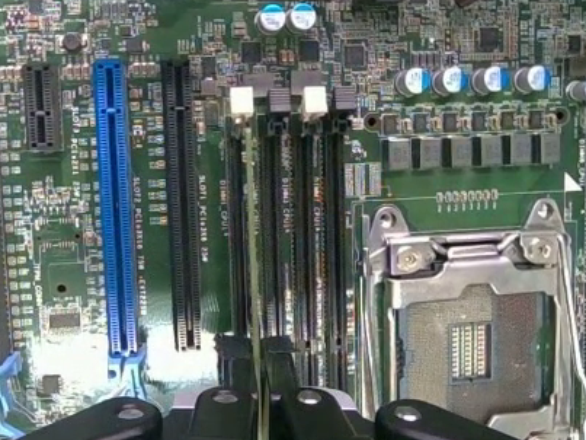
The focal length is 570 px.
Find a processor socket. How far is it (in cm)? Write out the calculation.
Pixel: (470, 324)
Opposite edges: (364, 334), (576, 326)
Apparent size = sqrt((576 - 364)**2 + (334 - 326)**2) = 212 px
Real size ~ 7.5 cm
Depth = focal length * real size / apparent size = 570 * 7.5 / 212 = 20.2 cm
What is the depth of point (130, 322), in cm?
17.9
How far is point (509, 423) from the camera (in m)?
0.196
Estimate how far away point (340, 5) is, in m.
0.185
